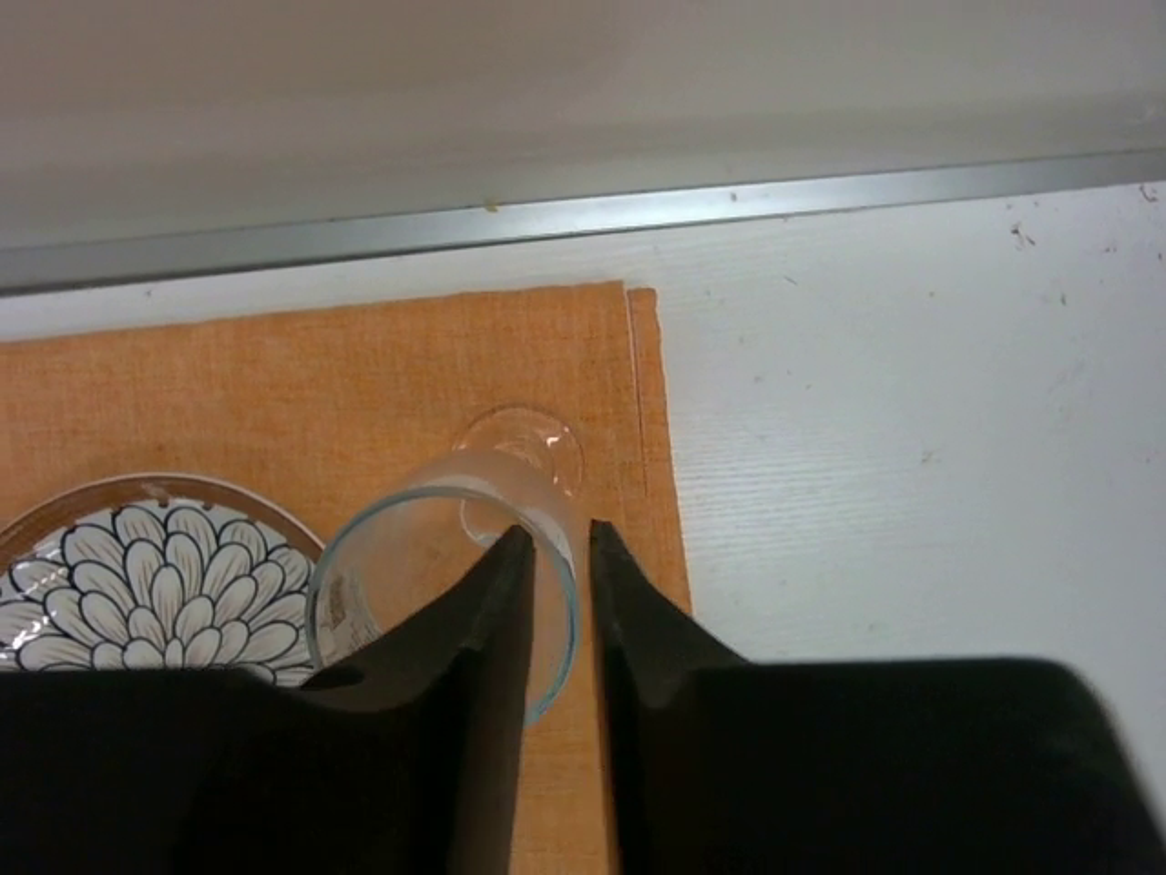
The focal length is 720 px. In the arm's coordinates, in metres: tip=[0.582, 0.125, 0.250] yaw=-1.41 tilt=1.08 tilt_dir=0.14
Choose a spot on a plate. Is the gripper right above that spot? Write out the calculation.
Plate: pixel (143, 569)
Going straight down, the gripper lands at: (565, 570)
Error right in the picture ≈ -0.198 m
Error up in the picture ≈ 0.002 m
Picture right, in the arm's axes = (cos(yaw), sin(yaw)) = (cos(-1.41), sin(-1.41)) = (0.160, -0.987)
Picture up, in the arm's axes = (-sin(yaw), cos(yaw)) = (0.987, 0.160)
Move = error right × picture right + error up × picture up = -0.198 × (0.160, -0.987) + 0.002 × (0.987, 0.160) = (-0.030, 0.196) m
New position = tip + move = (0.582, 0.125) + (-0.030, 0.196) = (0.552, 0.321) m
Distance to move = √((-0.030)² + 0.196²) = 0.198 m
Lined up (within 0.02 m)? 0.198 ≥ 0.02, so no
